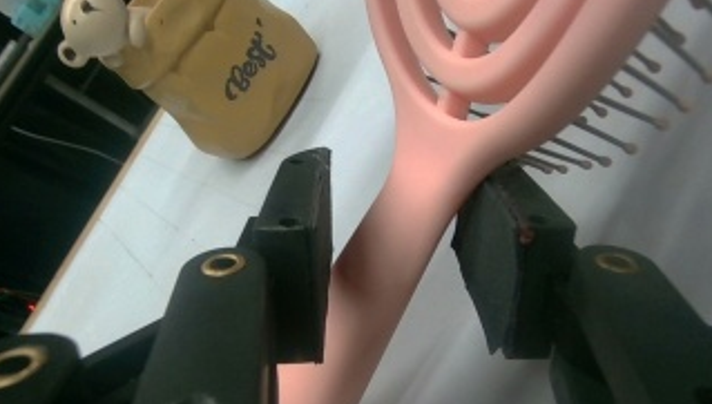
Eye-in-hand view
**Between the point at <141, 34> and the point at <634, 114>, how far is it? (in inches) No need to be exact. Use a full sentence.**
Taking depth into account, the point at <634, 114> and the point at <141, 34> are 7 in apart.

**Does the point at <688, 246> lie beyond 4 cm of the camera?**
yes

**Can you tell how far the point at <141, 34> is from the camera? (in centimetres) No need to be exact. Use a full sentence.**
The distance from the camera to the point at <141, 34> is 21 cm.

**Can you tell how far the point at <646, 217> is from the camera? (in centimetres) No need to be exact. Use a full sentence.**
Measured from the camera, the point at <646, 217> is 11 cm away.

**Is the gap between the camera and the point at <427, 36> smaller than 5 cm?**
no

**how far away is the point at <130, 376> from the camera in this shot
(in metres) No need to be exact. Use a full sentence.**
Measured from the camera, the point at <130, 376> is 0.06 m away.

